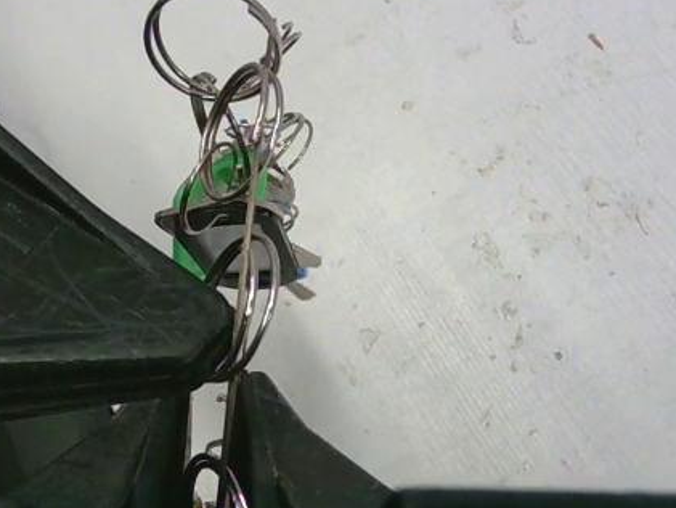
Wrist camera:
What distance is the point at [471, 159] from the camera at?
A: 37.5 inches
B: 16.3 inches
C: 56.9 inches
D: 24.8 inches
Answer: B
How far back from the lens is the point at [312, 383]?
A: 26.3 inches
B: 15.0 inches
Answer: B
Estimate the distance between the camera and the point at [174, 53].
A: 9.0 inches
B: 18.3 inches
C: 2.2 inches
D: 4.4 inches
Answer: B
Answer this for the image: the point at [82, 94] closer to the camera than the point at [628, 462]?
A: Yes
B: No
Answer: B
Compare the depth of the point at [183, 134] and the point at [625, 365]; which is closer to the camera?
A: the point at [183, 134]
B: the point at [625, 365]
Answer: B
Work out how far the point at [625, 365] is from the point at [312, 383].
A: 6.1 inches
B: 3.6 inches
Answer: A
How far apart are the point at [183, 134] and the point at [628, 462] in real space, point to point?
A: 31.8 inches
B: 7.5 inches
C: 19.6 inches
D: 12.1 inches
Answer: D
